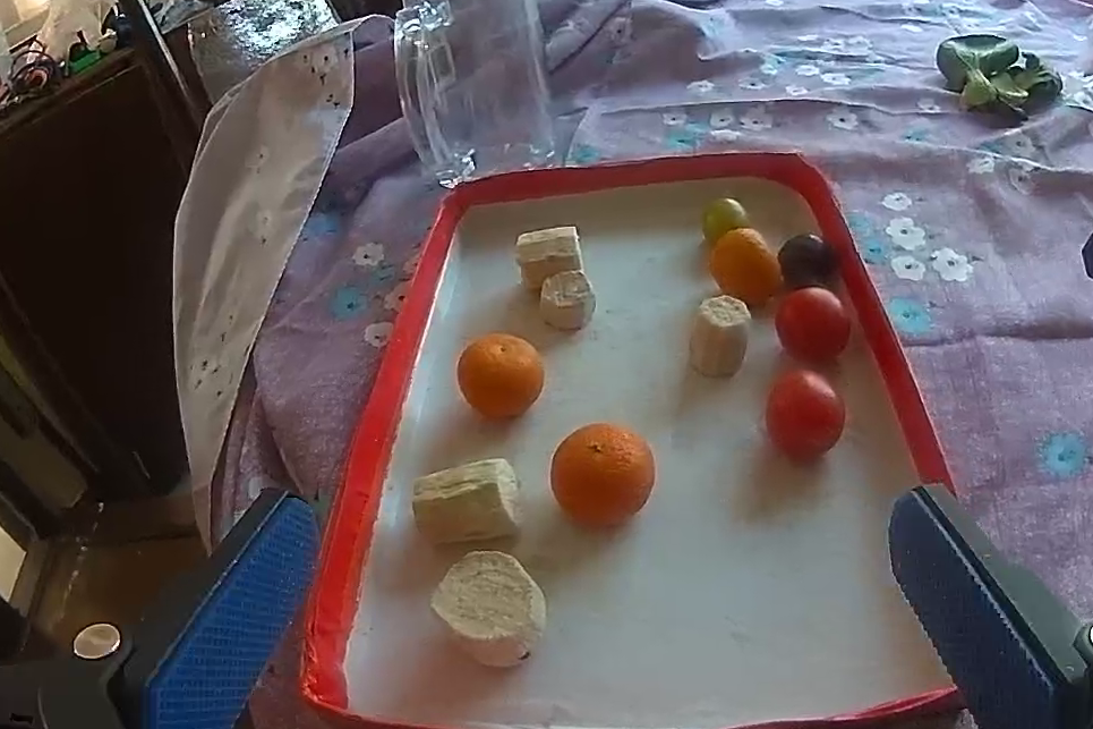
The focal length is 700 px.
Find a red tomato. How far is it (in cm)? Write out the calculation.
Location: (804, 414)
Edge pixels: (774, 442), (830, 386)
Size in pixels = √((830 − 774)² + (442 − 386)²) = 79 px
Real size ≈ 2.9 cm
Distance from the camera = focal length × real size / size in pixels = 700 × 2.9 / 79 = 25.7 cm
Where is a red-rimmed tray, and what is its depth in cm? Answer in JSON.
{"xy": [748, 608], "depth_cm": 20.8}
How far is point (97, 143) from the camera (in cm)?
90.1
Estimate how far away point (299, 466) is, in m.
0.274
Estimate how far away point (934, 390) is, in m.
0.272
